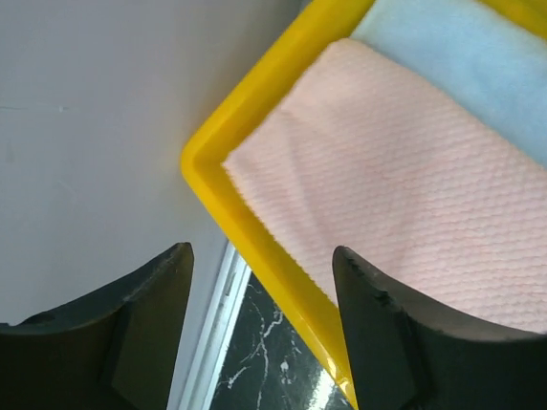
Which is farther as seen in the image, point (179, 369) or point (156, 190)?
point (179, 369)

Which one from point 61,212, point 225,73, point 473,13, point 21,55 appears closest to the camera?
point 21,55

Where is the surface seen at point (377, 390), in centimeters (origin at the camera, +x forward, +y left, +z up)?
(9.4, -2.6, -4.7)

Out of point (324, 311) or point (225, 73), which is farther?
point (225, 73)

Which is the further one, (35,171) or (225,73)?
(225,73)

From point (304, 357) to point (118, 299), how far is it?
0.245 m

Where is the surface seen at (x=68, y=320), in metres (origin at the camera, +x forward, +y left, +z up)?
(0.070, 0.039, -0.022)

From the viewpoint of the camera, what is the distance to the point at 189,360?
0.345 meters

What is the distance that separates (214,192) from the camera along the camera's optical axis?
0.853 feet

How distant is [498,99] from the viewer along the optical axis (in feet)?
0.712

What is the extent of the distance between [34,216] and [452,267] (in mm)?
227

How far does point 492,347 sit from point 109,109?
0.203 m

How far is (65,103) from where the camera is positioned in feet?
0.575

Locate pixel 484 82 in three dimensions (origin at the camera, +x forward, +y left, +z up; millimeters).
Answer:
(220, -124, 72)

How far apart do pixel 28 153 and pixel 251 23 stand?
0.188m

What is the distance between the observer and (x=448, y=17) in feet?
0.752

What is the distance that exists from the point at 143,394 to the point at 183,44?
202 millimetres

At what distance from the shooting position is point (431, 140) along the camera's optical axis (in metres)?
0.226

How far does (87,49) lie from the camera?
176 millimetres

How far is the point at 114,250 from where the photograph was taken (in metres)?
0.237

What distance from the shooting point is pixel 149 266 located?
0.113 meters

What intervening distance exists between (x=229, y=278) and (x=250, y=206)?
0.098 meters

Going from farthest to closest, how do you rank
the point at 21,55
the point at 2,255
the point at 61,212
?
the point at 61,212 → the point at 2,255 → the point at 21,55
